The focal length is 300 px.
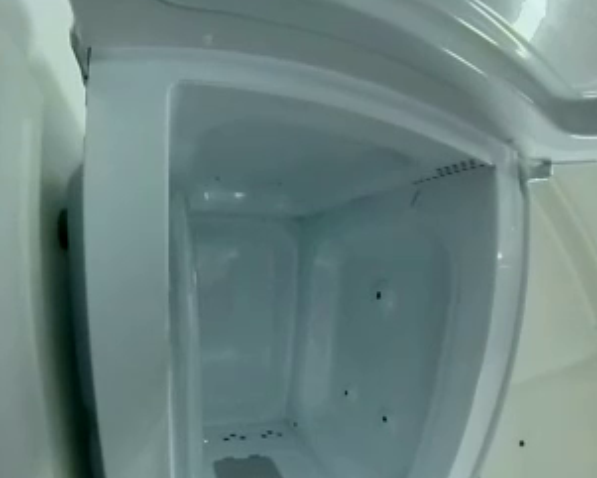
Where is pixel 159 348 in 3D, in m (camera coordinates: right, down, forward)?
(-0.042, 0.033, 0.082)

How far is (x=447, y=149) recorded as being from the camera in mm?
163

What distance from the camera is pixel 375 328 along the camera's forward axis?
28.1cm

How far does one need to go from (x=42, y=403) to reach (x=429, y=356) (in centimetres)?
23.1

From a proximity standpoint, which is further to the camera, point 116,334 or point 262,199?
point 262,199

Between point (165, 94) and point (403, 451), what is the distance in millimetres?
272

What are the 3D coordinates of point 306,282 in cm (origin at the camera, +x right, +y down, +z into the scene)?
(1.1, 5.3, 38.1)

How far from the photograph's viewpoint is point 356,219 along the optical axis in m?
0.302

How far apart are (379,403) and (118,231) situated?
0.267 m

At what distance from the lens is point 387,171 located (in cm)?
21.3

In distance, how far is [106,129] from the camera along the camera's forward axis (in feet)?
0.265

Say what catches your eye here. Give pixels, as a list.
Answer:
- plate [189,403]

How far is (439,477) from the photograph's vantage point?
0.532 feet

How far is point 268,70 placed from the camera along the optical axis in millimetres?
104

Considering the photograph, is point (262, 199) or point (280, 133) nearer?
point (280, 133)

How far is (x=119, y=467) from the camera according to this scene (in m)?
0.070

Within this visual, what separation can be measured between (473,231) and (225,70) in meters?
0.157

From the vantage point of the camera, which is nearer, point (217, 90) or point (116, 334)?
point (116, 334)
